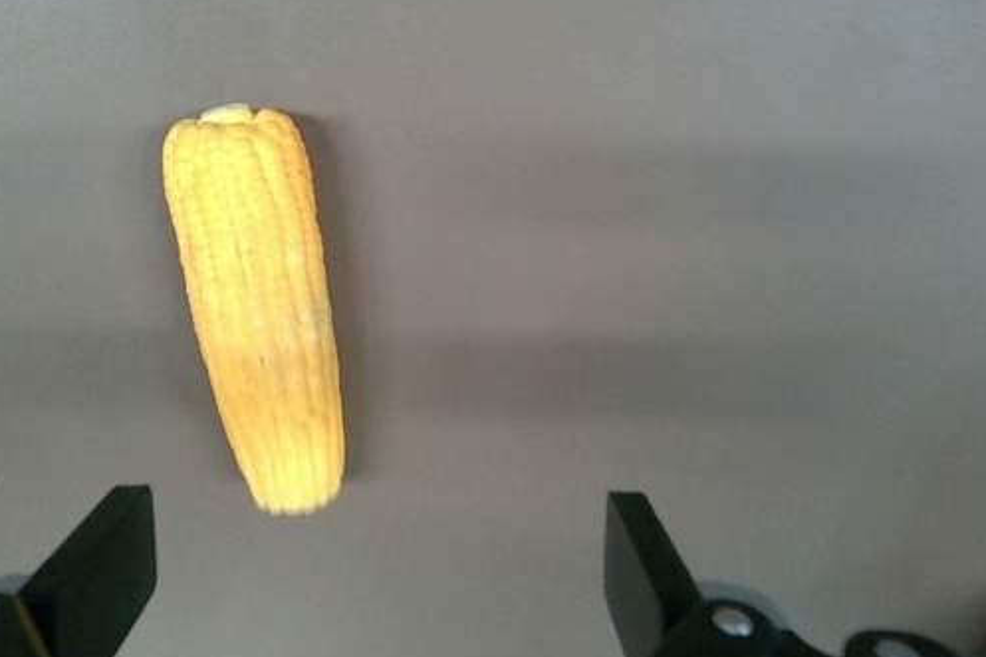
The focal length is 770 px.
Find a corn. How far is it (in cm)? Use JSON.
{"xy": [237, 165], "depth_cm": 25.2}
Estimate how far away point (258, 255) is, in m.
0.259
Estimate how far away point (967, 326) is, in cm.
32.1
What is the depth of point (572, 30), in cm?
28.7
